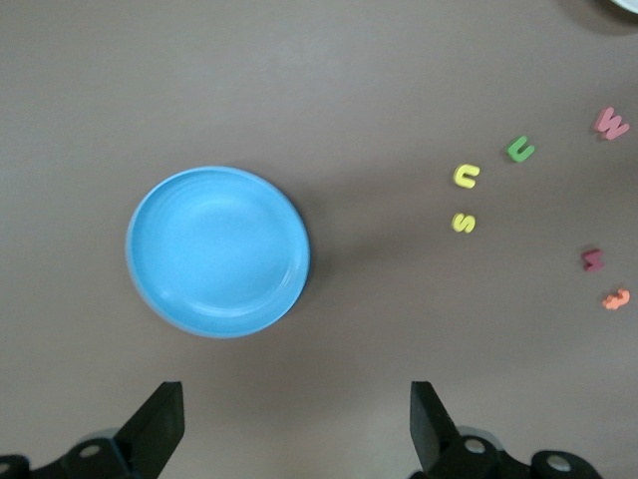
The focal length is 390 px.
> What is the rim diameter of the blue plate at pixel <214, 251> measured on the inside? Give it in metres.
0.188
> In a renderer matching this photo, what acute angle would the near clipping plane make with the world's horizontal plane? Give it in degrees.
16
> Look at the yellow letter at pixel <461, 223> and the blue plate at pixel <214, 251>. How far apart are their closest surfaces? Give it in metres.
0.167
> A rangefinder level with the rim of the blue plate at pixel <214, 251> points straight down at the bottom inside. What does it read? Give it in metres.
0.020
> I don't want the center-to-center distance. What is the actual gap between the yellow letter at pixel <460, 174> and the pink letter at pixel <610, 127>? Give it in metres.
0.133
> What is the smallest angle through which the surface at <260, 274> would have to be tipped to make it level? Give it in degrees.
3
